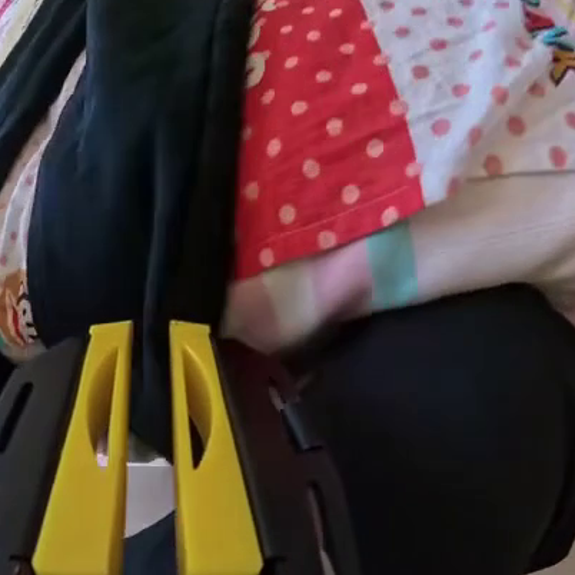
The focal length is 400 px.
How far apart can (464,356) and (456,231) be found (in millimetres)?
48

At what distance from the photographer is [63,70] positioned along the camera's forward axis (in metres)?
0.339

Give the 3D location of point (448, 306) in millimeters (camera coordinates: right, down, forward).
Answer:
(69, 7, 169)

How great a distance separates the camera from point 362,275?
172mm

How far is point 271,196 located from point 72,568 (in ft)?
0.529

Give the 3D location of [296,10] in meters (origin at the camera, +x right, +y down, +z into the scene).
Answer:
(0.017, -0.158, 0.208)

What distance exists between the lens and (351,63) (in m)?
0.181

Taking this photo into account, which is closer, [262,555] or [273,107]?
[262,555]

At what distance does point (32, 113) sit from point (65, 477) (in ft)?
1.274

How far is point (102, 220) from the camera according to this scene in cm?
19.1

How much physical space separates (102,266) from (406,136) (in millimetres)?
157

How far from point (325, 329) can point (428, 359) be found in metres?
0.050

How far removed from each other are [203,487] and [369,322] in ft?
0.422

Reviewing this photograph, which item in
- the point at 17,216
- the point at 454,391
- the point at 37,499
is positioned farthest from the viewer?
the point at 17,216

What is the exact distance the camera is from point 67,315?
0.199 m

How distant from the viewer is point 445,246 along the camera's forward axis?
0.527 ft

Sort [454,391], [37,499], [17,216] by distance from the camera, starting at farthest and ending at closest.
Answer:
[17,216] → [454,391] → [37,499]

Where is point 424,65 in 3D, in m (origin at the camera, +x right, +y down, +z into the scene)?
(0.067, -0.097, 0.167)

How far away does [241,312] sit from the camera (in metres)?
0.196

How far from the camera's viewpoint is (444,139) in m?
0.154

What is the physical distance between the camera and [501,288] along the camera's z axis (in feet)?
0.536

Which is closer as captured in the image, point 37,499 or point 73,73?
point 37,499
